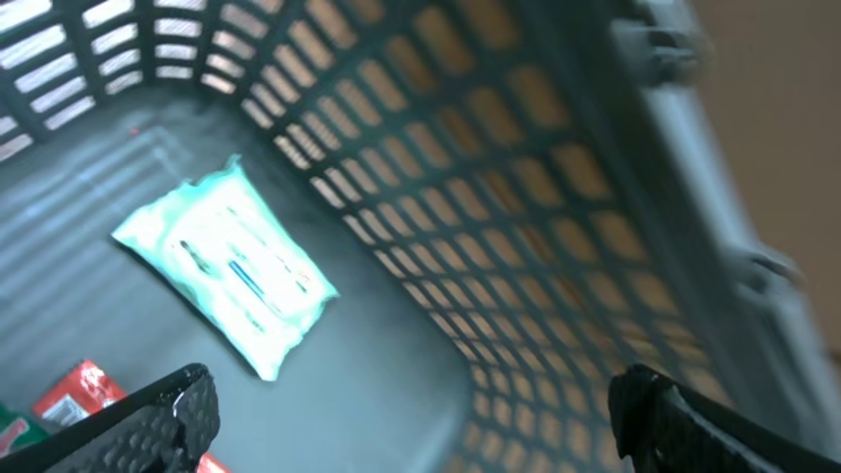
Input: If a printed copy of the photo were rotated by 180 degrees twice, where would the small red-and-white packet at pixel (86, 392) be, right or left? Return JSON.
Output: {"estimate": "left"}
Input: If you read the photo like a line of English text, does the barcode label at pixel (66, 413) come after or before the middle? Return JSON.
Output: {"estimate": "before"}
